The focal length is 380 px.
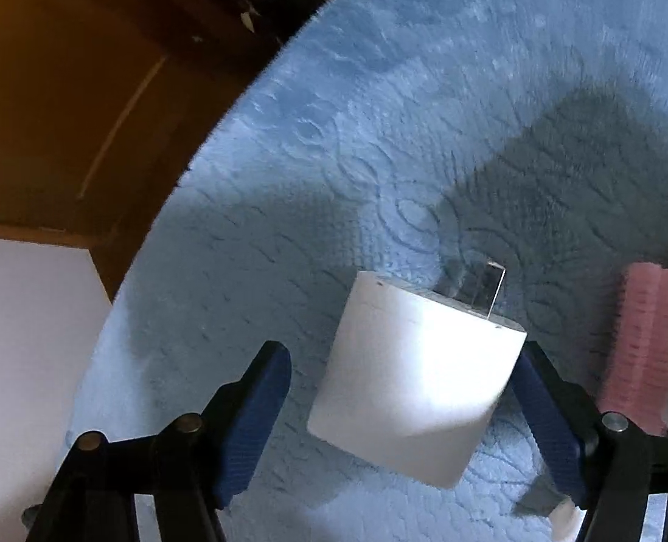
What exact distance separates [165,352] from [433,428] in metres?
0.14

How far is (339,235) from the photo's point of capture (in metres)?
0.14

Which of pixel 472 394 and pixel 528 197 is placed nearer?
pixel 472 394

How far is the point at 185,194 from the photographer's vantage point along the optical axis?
17.2 cm

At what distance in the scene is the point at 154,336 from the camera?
0.588ft

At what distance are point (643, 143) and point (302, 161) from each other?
0.440 ft

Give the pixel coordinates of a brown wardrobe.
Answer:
(30,87)

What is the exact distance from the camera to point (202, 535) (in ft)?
0.16

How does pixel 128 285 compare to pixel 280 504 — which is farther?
pixel 128 285

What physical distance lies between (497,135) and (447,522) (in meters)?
0.15

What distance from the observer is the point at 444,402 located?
92 mm

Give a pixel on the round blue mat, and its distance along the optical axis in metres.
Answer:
(456, 56), 0.123 metres

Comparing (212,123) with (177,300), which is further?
(212,123)

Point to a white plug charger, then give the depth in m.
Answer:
(416,378), 0.094 m

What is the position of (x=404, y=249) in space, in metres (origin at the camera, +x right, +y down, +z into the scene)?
(0.025, -0.008, 0.130)

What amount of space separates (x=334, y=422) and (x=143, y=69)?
1.09 m

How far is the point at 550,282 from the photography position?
0.11 metres

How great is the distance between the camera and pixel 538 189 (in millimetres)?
112

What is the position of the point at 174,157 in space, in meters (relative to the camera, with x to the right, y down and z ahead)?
(-0.523, -0.350, 1.085)

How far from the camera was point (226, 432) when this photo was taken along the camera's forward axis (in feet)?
0.25
